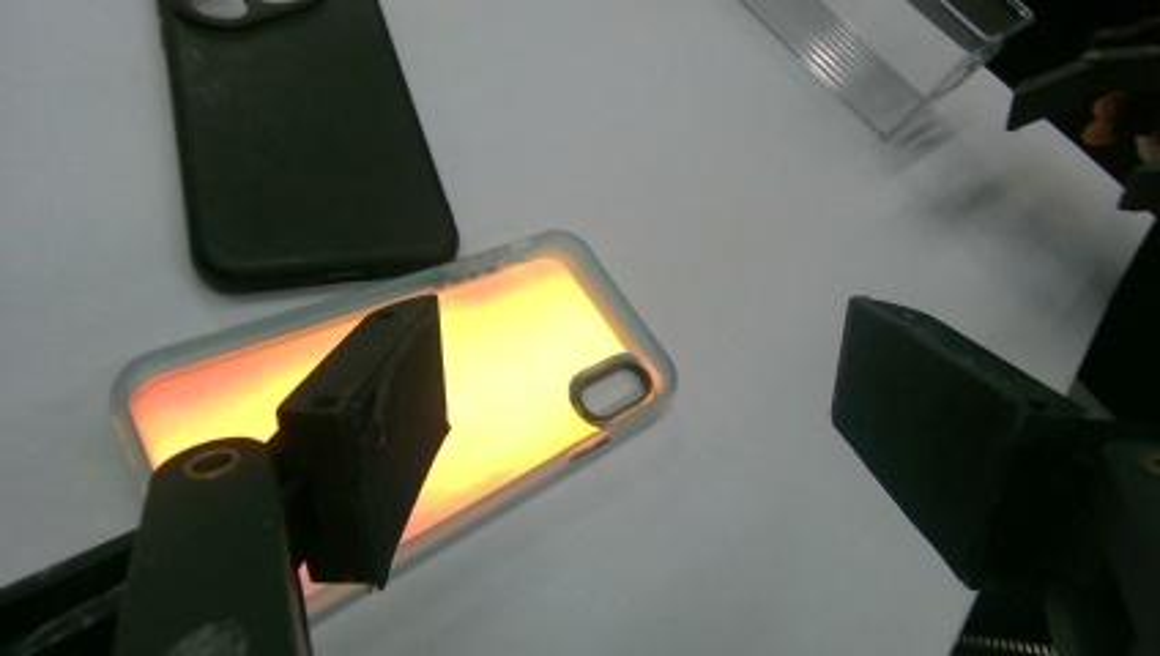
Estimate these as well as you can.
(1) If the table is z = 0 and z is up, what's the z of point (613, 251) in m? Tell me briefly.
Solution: It's 0.000 meters up.
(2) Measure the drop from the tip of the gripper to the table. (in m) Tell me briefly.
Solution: The tips are 0.076 meters up.
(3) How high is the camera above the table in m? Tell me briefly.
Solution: It's 0.166 meters up.
